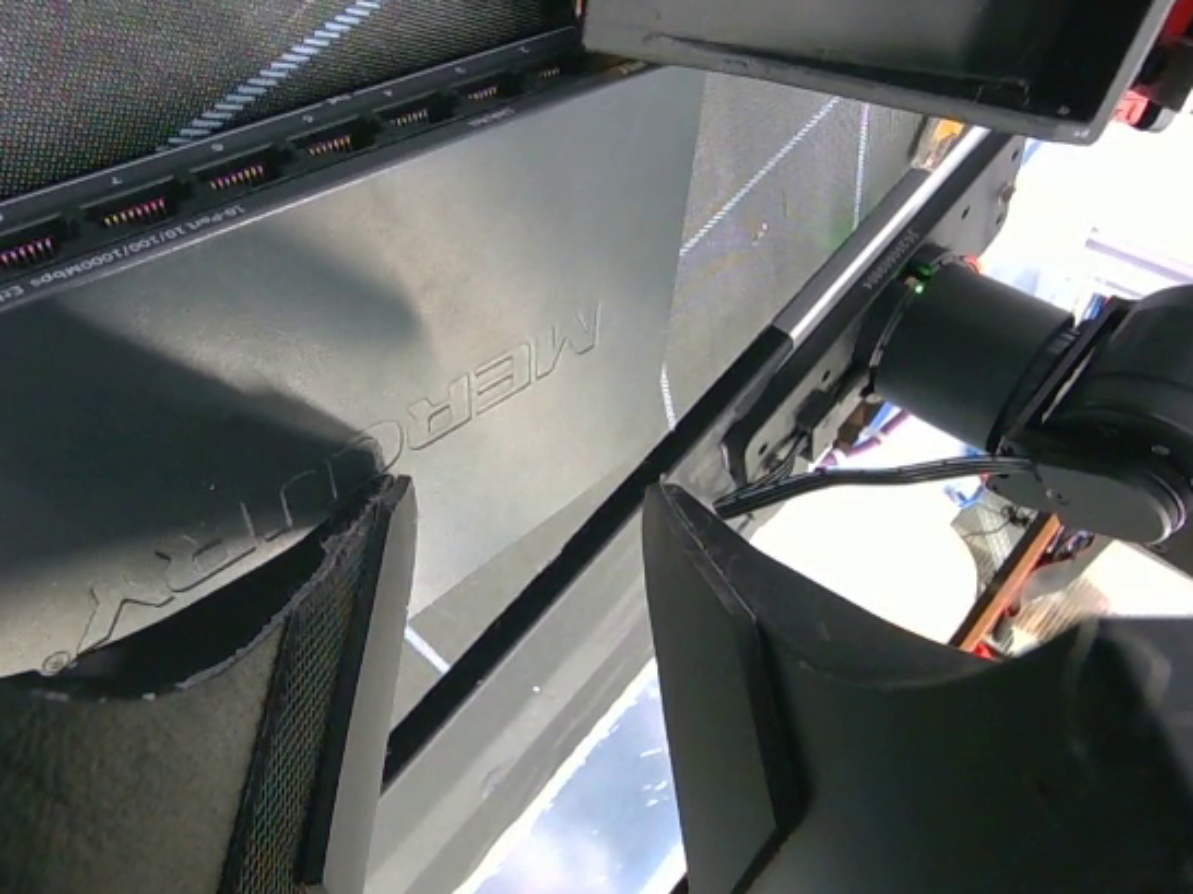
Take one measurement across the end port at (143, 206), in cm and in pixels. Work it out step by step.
Real span: about 1.1 cm
Opposite edges: (95, 222), (181, 195)
Span in pixels = sqrt((181 - 95)^2 + (222 - 195)^2) = 90 px
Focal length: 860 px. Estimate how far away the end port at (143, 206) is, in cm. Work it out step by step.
Distance = focal length * real span / span in pixels = 860 * 1.1 / 90 = 10.5 cm
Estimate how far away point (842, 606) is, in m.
0.09
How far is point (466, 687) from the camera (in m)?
0.27
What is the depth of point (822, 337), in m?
0.32
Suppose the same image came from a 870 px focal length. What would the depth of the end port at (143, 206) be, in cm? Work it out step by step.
Distance = focal length * real span / span in pixels = 870 * 1.1 / 90 = 10.6 cm
